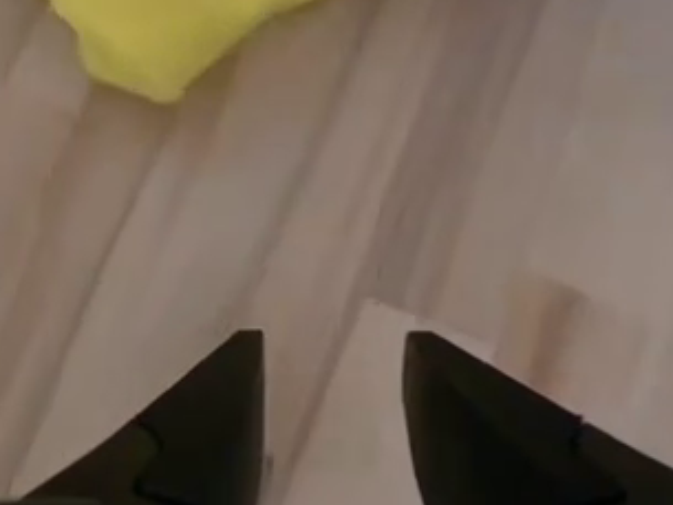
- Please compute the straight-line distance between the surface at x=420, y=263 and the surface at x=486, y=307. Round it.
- Approx. 1 in
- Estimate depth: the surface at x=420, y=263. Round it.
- Approx. 8 in
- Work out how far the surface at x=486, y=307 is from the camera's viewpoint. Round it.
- Approx. 8 in
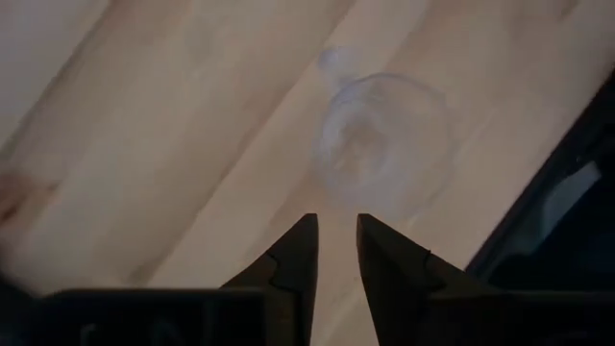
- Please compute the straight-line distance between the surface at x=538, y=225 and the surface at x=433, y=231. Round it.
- Approx. 4 in
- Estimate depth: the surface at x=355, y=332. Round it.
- Approx. 10 in
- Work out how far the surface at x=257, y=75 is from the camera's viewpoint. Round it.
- Approx. 9 in
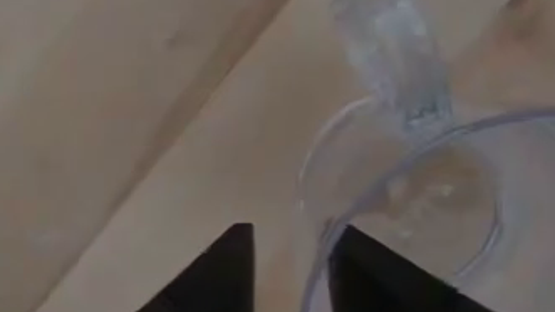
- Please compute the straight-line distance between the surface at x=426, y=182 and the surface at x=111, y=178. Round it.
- Approx. 4 in
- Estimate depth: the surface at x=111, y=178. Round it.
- Approx. 6 in
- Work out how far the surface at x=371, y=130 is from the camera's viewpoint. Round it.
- Approx. 6 in
